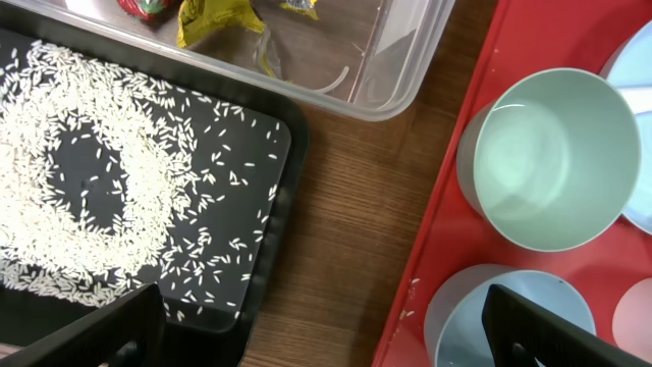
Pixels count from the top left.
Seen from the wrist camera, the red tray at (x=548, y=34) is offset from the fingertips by 17.0 centimetres right.
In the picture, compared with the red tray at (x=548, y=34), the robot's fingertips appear lower.
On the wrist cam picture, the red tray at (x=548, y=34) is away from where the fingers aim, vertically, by 6.6 centimetres up.
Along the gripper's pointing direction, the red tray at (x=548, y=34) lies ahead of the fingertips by 20.6 centimetres.
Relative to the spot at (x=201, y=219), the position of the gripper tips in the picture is lower.
